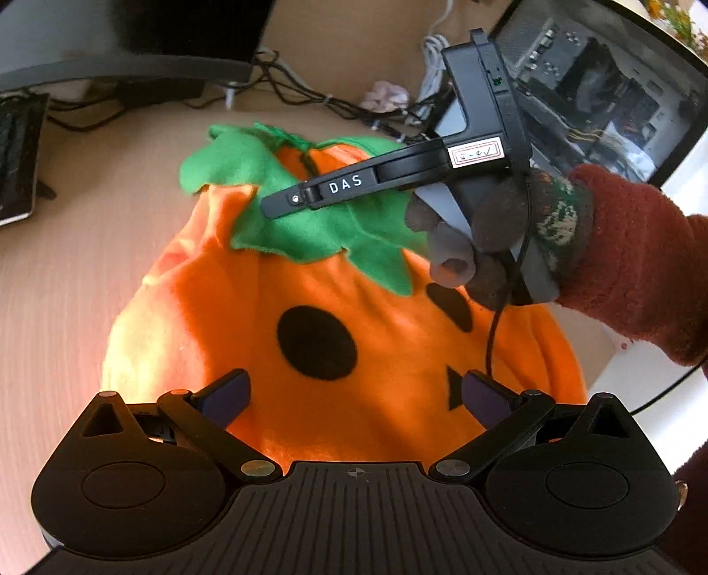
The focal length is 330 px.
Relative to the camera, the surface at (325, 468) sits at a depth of 61 millimetres.
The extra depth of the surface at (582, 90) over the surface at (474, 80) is 167 millimetres.
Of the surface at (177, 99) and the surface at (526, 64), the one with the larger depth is the surface at (526, 64).
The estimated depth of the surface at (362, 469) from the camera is 62 millimetres.
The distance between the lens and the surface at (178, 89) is 303 millimetres.
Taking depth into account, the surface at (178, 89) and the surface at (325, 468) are 425 millimetres apart.
